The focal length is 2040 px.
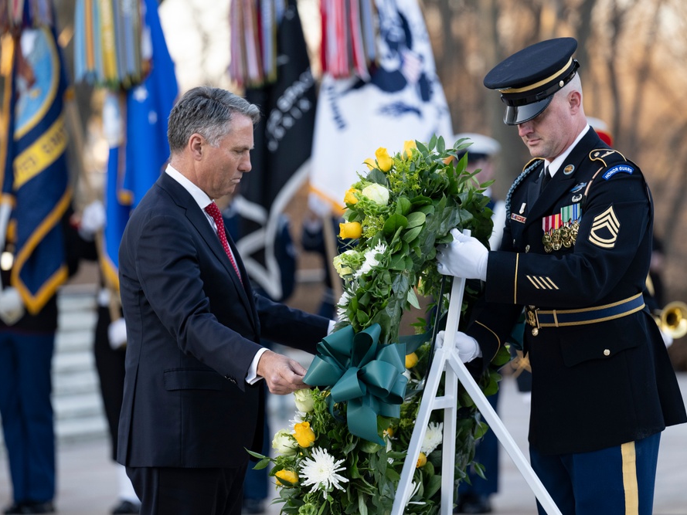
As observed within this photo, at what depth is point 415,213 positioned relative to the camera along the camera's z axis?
621 cm

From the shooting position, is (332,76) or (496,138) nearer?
(332,76)

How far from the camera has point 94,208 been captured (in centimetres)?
1341

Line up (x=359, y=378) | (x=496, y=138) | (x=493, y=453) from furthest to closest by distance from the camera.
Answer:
(x=496, y=138) > (x=493, y=453) > (x=359, y=378)

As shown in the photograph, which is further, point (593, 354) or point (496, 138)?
point (496, 138)

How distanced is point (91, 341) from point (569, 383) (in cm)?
1667

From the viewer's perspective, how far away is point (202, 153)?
642cm

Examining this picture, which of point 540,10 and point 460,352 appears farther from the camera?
point 540,10

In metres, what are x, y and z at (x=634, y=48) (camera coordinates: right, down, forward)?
(5.32, -3.83, 37.23)

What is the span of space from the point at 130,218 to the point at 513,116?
128 cm

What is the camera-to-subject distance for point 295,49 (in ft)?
44.5

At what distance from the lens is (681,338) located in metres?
26.1

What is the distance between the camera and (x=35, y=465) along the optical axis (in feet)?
42.1

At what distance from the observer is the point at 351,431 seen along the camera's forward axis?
19.3 ft

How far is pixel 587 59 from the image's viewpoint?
108ft

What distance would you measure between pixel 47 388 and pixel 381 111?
2804 millimetres

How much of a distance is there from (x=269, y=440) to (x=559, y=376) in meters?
7.22

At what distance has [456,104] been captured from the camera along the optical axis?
131 feet

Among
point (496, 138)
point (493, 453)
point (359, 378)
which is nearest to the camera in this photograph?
point (359, 378)

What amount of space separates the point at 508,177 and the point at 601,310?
2511cm

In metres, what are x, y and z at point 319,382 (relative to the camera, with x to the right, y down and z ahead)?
(-0.07, 0.36, 5.88)

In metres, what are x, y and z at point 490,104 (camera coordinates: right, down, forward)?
(2.16, -2.25, 29.94)

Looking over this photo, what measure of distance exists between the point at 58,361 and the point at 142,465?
15.1 meters
